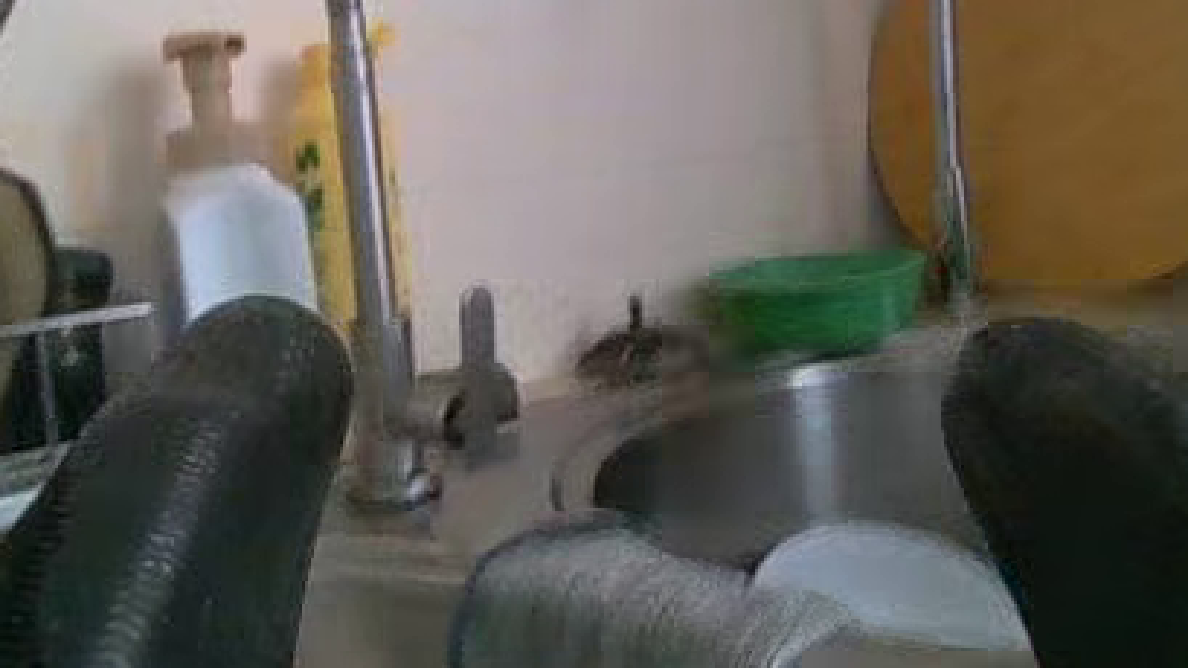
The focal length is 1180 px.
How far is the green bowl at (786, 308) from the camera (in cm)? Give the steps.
Physical size ≈ 12.4 cm
Edge pixels: (711, 315), (919, 297)
Apparent size = √((919 - 711)² + (315 - 297)²) = 209 px
Depth = focal length × physical size / apparent size = 1180 × 12.4 / 209 = 70.0 cm
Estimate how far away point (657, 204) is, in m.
0.740
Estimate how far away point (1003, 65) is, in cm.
80.7
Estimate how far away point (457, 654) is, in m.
0.385
